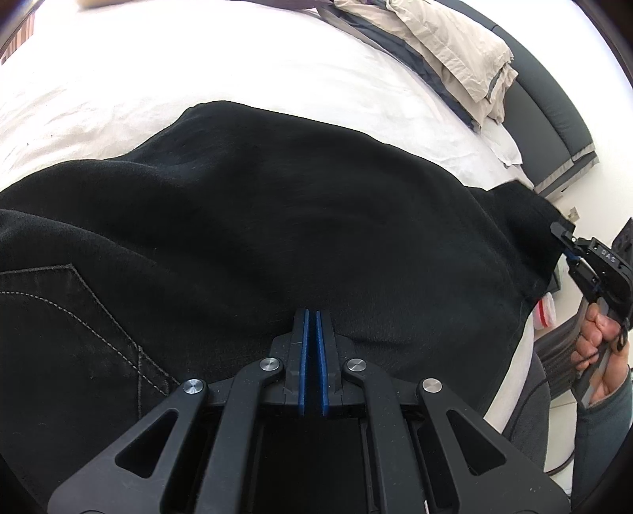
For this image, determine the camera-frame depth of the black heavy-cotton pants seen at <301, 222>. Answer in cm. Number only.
14.0
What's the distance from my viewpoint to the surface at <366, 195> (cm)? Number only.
16.9
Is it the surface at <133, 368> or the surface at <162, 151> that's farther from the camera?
surface at <162, 151>
